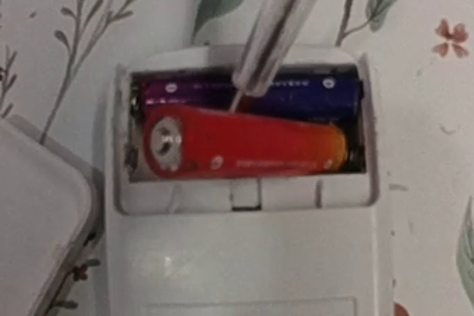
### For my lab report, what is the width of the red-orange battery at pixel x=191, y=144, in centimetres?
The red-orange battery at pixel x=191, y=144: about 1.2 cm.

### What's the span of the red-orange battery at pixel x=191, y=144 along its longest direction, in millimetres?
39 mm or so.

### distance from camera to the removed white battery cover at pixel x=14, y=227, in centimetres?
It's roughly 9.9 cm from the lens.

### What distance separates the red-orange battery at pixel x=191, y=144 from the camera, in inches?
Looks like 3.3 in.

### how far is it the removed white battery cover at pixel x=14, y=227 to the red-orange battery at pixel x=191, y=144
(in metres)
Around 0.049 m, point to point.

